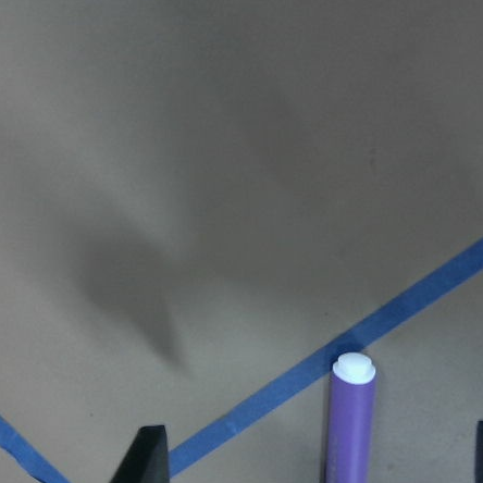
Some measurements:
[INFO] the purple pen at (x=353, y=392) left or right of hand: right
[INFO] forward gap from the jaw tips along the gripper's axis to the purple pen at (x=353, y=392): 0.016 m
